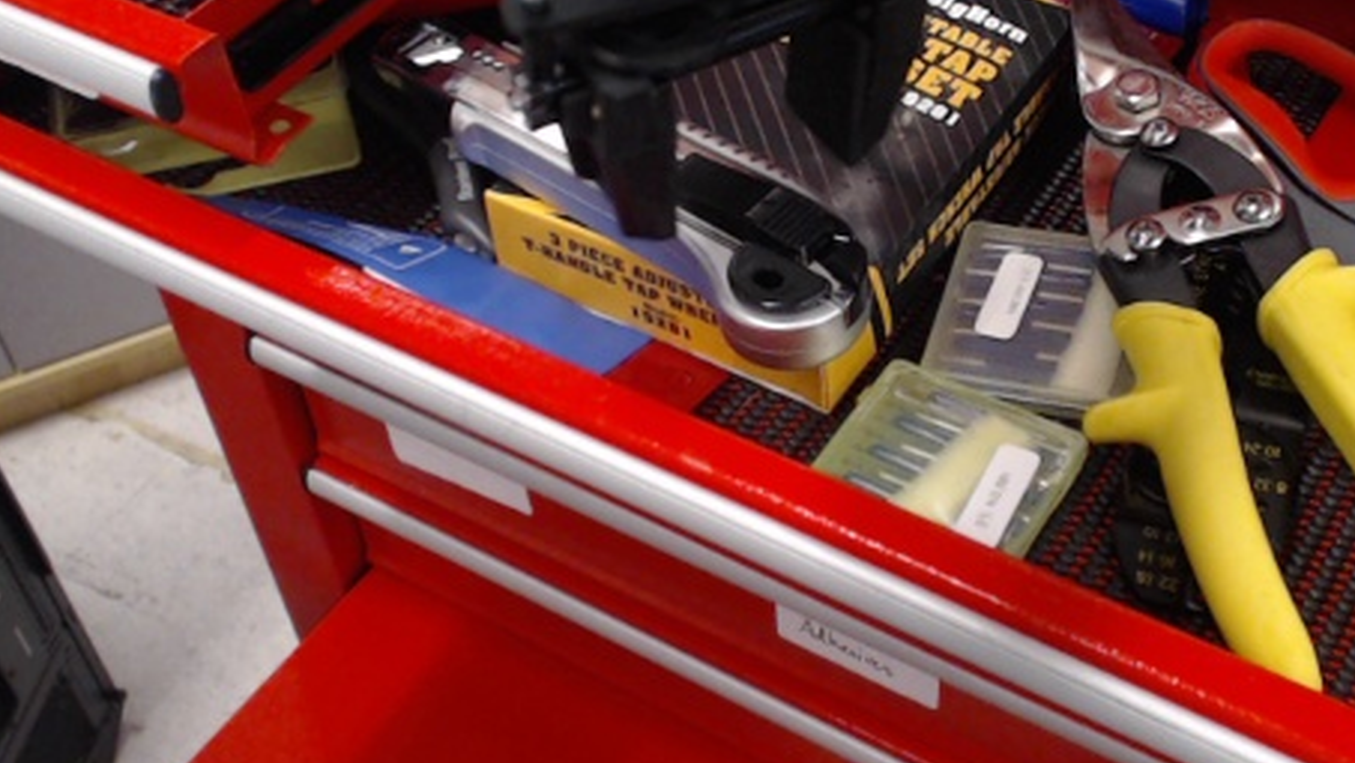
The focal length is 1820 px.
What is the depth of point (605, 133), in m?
0.347
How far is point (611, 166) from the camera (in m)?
0.355
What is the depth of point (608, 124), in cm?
34.5
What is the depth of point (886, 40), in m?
0.378
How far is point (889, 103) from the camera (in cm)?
39.7
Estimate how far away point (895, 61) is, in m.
0.385
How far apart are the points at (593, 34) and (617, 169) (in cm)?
2.8
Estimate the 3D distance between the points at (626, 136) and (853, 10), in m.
0.060
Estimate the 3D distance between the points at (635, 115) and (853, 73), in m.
0.061
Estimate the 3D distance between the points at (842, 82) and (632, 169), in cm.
6.0
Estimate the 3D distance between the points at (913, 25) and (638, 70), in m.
0.065
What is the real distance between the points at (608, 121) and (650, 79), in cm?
1.1
